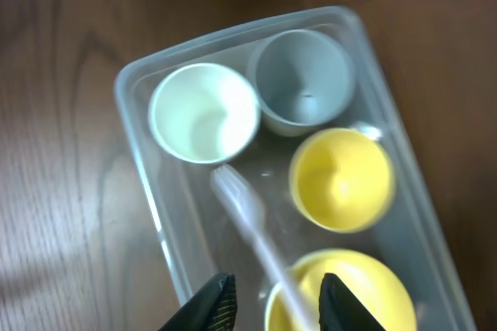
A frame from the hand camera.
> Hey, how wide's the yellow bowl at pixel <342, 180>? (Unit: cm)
around 7.8 centimetres
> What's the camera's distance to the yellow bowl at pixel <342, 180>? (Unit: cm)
around 26.7 centimetres
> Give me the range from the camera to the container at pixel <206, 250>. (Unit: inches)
around 12.4 inches
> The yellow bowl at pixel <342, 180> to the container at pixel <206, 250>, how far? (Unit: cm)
around 14.7 centimetres
